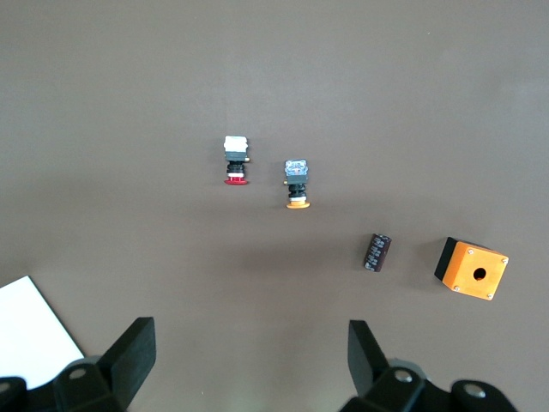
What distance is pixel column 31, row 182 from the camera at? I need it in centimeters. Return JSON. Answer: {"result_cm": 57.7}
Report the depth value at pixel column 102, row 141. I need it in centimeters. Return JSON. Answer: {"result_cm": 56.2}
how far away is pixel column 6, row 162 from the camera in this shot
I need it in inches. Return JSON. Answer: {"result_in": 22.5}
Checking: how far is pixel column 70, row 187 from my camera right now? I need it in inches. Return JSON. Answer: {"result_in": 22.7}
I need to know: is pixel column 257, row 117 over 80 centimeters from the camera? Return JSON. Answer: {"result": false}
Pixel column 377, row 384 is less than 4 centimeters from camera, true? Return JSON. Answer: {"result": false}
